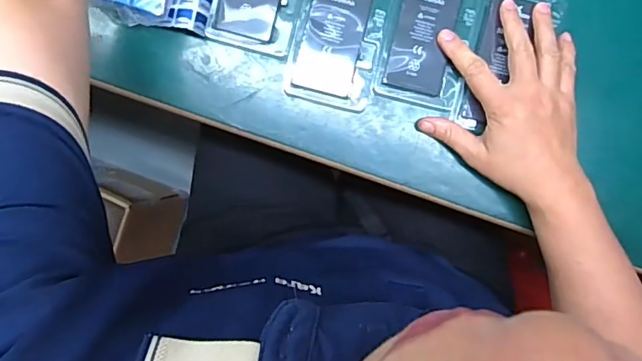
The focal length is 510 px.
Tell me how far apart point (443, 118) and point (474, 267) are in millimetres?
209

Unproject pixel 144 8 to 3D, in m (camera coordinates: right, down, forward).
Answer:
(-0.145, -0.141, 0.416)

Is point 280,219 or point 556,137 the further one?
point 280,219

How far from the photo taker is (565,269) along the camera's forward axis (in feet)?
1.340

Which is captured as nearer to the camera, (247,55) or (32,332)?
(32,332)

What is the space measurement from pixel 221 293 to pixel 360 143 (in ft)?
0.709

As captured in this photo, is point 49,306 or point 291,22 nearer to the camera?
point 49,306

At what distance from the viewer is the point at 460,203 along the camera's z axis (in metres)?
0.448

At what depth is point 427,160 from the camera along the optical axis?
0.449m

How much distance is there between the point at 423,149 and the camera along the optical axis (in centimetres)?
44.9

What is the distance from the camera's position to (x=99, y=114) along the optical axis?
1.205 metres

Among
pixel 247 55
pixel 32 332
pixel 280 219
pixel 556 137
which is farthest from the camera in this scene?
pixel 280 219

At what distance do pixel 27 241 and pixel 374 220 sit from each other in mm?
395

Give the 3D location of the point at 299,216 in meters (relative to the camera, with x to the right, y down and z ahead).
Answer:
(-0.026, 0.044, 0.626)

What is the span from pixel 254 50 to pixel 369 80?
0.104 meters

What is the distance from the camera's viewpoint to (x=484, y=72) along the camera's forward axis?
1.340ft

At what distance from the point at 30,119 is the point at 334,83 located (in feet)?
0.806

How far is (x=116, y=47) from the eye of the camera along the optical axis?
1.505 feet

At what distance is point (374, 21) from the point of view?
1.414 ft

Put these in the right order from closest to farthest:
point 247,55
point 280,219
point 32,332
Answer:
point 32,332 → point 247,55 → point 280,219

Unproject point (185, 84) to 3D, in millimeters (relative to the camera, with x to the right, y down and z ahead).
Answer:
(-121, -86, 454)

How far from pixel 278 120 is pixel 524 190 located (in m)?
0.217

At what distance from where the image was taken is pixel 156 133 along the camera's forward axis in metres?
1.228
